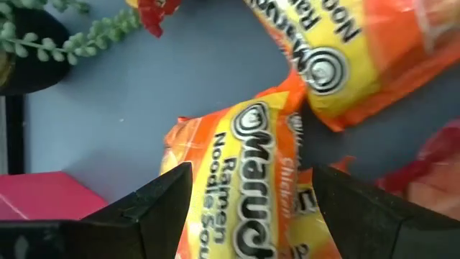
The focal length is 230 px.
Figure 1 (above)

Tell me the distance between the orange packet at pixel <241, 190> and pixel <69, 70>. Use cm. 25.3 cm
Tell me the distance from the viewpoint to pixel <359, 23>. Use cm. 10.0 cm
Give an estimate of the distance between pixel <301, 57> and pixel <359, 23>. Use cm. 2.8 cm
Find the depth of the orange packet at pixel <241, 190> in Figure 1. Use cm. 10.2 cm
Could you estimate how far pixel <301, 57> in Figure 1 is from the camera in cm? 11.7 cm
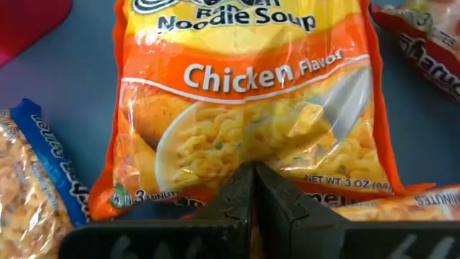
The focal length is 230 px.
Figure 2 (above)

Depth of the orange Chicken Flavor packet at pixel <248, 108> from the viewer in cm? 9.7 cm
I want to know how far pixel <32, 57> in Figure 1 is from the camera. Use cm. 20.1 cm
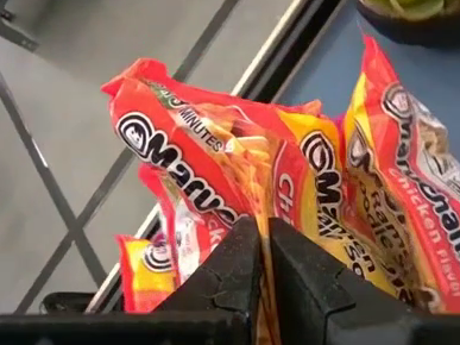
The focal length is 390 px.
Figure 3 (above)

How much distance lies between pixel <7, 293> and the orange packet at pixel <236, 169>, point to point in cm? 226.0 cm
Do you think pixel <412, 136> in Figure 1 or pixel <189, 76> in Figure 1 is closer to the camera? pixel <412, 136> in Figure 1
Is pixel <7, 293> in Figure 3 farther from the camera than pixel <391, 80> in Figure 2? yes
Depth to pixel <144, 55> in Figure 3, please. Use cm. 181.8 cm
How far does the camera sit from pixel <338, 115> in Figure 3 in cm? 27.6 cm
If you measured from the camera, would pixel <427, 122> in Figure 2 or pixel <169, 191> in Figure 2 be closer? pixel <169, 191> in Figure 2
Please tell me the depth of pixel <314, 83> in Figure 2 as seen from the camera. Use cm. 10.0 cm
